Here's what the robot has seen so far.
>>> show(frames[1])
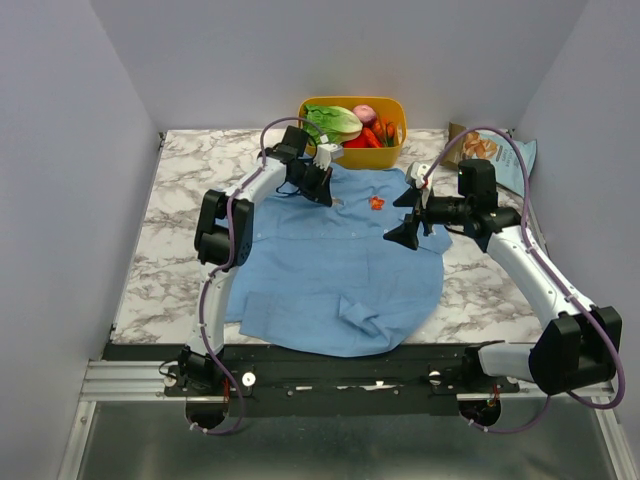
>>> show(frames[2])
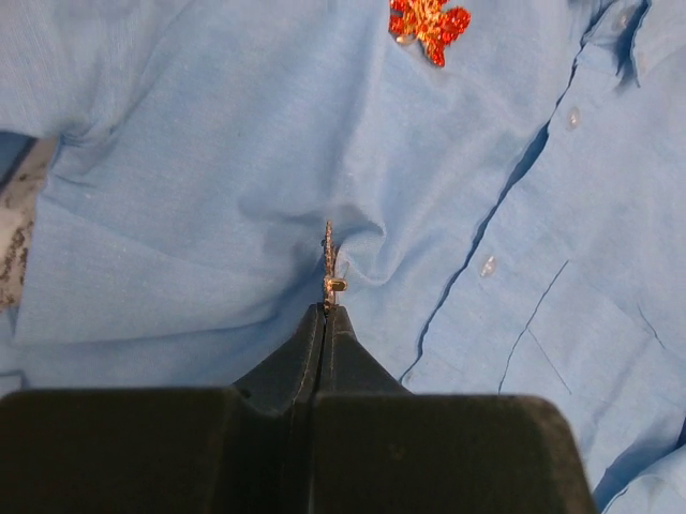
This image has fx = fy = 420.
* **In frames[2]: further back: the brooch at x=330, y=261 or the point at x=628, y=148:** the point at x=628, y=148
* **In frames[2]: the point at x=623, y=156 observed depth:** 24.2 cm
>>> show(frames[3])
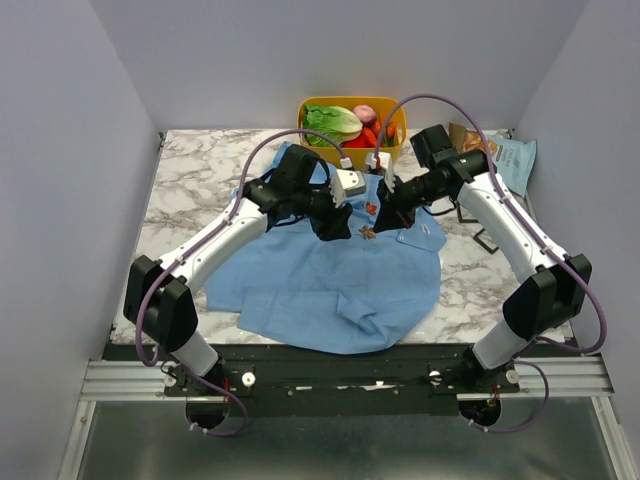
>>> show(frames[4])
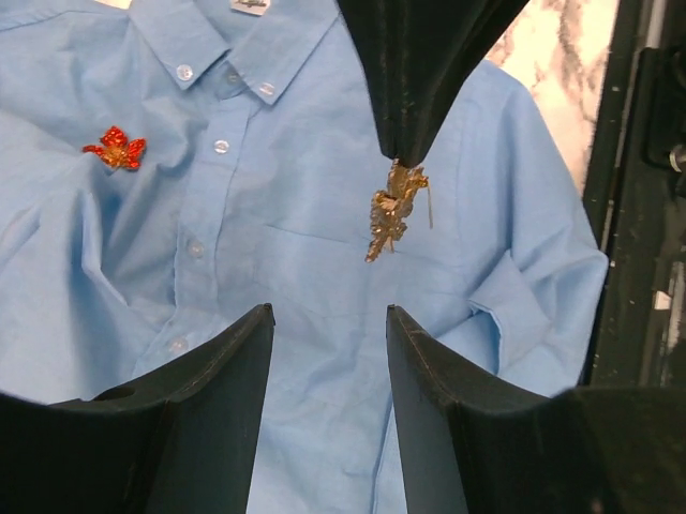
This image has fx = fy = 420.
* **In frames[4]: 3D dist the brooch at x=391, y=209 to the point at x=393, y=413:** 23.6 cm
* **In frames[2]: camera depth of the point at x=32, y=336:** 12.6 cm
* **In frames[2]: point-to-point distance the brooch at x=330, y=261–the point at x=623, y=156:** 20.1 cm
